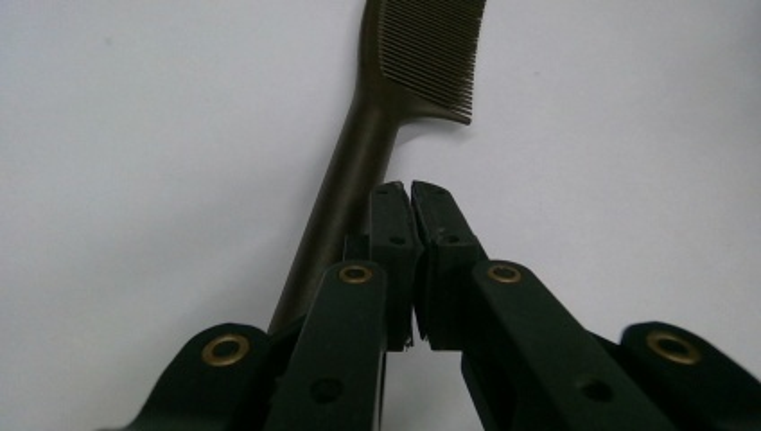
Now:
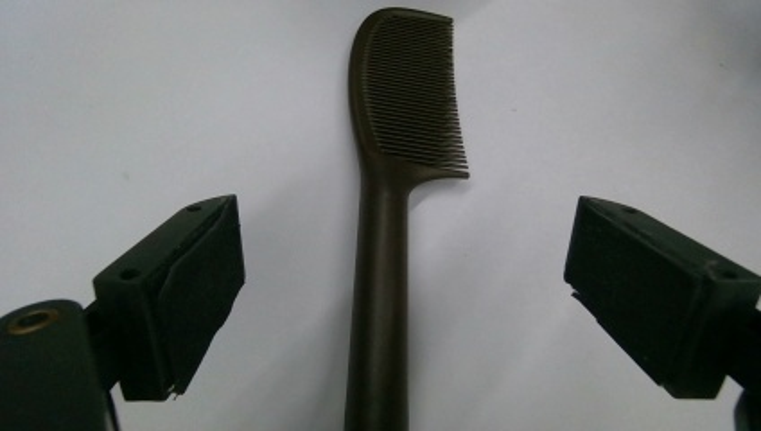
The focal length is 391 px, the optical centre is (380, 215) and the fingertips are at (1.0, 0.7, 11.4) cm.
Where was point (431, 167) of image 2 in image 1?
[433, 104]
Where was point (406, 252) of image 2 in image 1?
[382, 177]
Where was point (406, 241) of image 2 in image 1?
[385, 168]
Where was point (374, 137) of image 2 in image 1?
[379, 60]
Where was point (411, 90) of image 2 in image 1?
[432, 26]
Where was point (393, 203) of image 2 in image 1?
[381, 123]
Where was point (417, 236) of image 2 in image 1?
[398, 170]
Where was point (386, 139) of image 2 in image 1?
[392, 65]
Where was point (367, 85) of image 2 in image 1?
[385, 8]
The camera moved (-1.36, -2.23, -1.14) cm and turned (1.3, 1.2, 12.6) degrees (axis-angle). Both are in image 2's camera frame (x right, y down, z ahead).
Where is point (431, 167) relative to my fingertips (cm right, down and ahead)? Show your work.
In image 1: (433, 104)
Lens distortion: small
With the camera's turn undone = (433, 104) rotated by (-1.3, -1.2, -12.6) degrees = (400, 106)
Shift in y = 106 − 167 = -61 px
Pixels from centre = 106 − 215 = -109 px
Depth = (focal length × move down − pixels from centre × move ahead) / shift = (391 × (-2.23) − (-109) × (-1.14)) / (-61) = (-871.93 − 124.26) / (-61) = -996.19 / (-61) = 16.3 cm
Right of the camera = (x − centre x) × depth / focal length = (431 − 380) × 16.3 / 391 = 2.1 cm
Down from the camera = (y − centre y) × depth / focal length = (167 − 215) × 16.3 / 391 = -2.0 cm
From the fingertips = (right, down, depth) − fingertips = (2.1, -2.0, 16.3) − (1.0, 0.7, 11.4) = (1.1, -2.7, 4.9) cm
Would the fingertips close on that exact spot? no
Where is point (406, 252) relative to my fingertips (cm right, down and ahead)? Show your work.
In image 1: (382, 177)
Lens distortion: small
With the camera's turn undone = (382, 177) rotated by (-1.3, -1.2, -12.6) degrees = (367, 187)
Shift in y = 187 − 252 = -65 px
Pixels from centre = 187 − 215 = -28 px
Depth = (focal length × move down − pixels from centre × move ahead) / shift = (391 × (-2.23) − (-28) × (-1.14)) / (-65) = (-871.93 − 31.92) / (-65) = -903.85 / (-65) = 13.9 cm
Right of the camera = (x − centre x) × depth / focal length = (406 − 380) × 13.9 / 391 = 0.9 cm
Down from the camera = (y − centre y) × depth / focal length = (252 − 215) × 13.9 / 391 = 1.3 cm
From the fingertips = (right, down, depth) − fingertips = (0.9, 1.3, 13.9) − (1.0, 0.7, 11.4) = (-0.1, 0.6, 2.5) cm
Would the fingertips close on that exact spot? no
